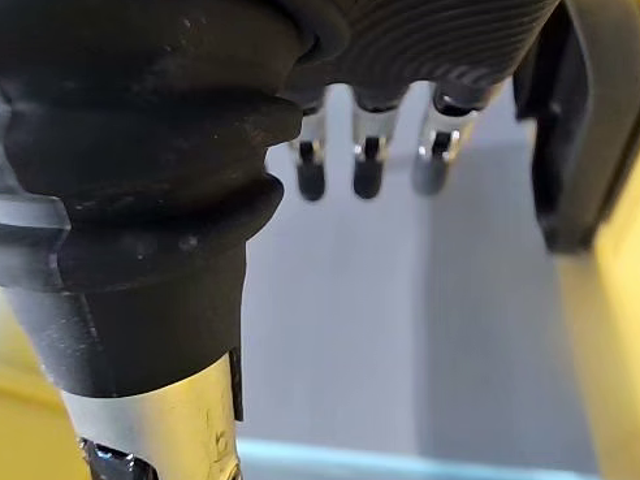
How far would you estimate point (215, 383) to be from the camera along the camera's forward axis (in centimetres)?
8.3

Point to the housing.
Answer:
(597, 104)

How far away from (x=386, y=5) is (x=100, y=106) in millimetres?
54

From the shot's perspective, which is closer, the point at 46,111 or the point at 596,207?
the point at 46,111

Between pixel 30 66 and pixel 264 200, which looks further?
pixel 264 200

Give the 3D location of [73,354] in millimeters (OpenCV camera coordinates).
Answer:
(-44, 20, 70)

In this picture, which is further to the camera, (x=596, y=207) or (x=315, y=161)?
(x=596, y=207)

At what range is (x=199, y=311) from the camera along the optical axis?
7.3cm

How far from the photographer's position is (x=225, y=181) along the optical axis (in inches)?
2.51

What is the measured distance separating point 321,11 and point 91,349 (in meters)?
0.07

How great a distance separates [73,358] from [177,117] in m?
0.05

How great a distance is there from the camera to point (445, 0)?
74mm

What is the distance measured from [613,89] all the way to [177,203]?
0.26m

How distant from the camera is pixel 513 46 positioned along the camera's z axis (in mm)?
87

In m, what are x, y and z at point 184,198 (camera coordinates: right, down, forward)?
(-0.021, -0.006, 0.060)

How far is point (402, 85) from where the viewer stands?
105mm

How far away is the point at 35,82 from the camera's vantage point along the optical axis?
45 millimetres

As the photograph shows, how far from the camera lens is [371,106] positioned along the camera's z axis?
123mm
